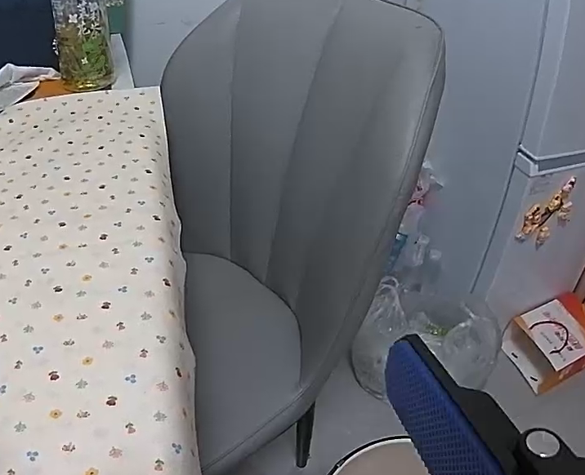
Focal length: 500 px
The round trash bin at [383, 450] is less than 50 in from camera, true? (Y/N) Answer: Y.
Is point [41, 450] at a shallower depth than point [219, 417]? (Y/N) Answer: Y.
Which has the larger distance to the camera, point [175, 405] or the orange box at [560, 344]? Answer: orange box at [560, 344]
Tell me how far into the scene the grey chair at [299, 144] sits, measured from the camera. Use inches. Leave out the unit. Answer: 28.3
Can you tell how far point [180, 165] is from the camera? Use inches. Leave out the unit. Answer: 31.7
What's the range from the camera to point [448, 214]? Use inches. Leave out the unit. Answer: 49.0
